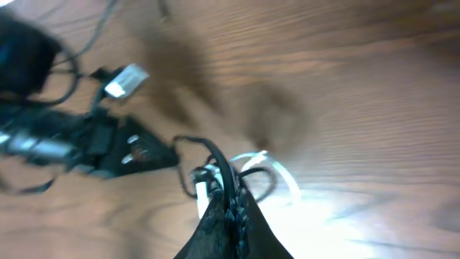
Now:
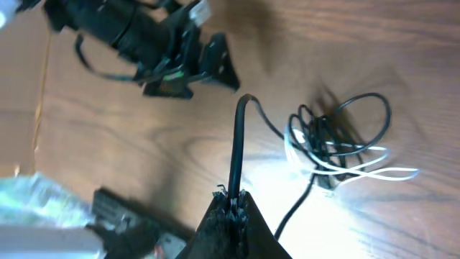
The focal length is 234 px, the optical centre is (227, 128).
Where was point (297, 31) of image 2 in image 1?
[217, 81]
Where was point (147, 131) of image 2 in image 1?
[100, 217]
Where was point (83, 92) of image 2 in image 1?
[20, 195]
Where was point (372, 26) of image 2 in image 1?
[277, 63]
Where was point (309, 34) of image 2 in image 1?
[228, 81]
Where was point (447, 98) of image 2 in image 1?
[357, 108]
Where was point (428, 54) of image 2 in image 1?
[328, 75]
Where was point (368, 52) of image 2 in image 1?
[282, 85]
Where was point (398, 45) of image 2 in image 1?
[303, 74]
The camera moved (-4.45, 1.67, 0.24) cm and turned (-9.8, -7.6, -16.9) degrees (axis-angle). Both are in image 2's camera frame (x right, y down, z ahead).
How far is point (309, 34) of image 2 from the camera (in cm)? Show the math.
Same point in image 1: (228, 81)
Lens distortion: small
With the camera's turn undone = (228, 81) rotated by (9.8, 7.6, 16.9) degrees = (280, 44)
Parallax in x = 280 - 309 = -29 px
Pixels from centre = 280 - 227 = 53 px
Depth = (focal length * move right - pixels from centre * move ahead) / parallax = (234 * (-4.45) - 53 * 0.24) / (-29) = (-1041.3 - 12.72) / (-29) = -1054.02 / (-29) = 36.3 cm
